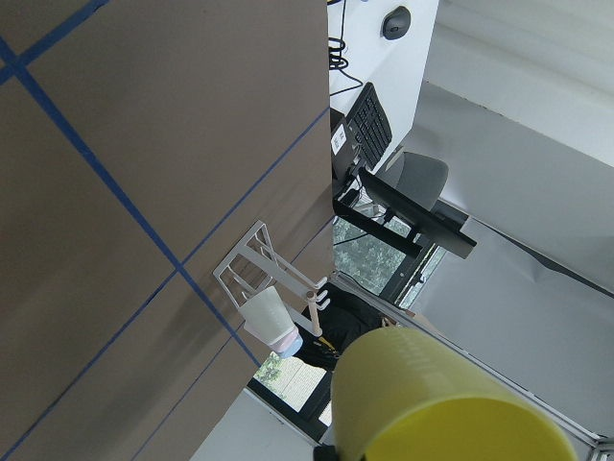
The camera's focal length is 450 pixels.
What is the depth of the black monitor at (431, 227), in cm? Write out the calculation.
Real size ≈ 31.5 cm
Opposite edges: (361, 181), (470, 252)
Size in pixels = √((470 − 361)² + (252 − 181)²) = 130 px
Distance from the camera = focal length × real size / size in pixels = 450 × 31.5 / 130 = 109.0 cm
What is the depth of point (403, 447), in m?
0.197
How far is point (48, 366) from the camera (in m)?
0.548
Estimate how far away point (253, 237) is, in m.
0.838
